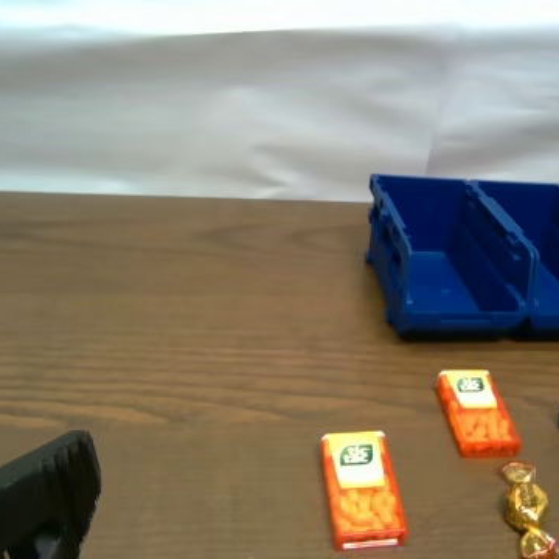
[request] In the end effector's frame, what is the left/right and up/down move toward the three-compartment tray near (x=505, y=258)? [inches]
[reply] 4.7 in to the right and 3.6 in down
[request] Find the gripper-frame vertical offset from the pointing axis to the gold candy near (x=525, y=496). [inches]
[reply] 6.1 in down
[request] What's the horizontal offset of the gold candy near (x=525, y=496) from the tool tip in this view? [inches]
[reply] 3.9 in to the right
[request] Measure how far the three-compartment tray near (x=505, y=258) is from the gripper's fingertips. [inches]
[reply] 13.5 in
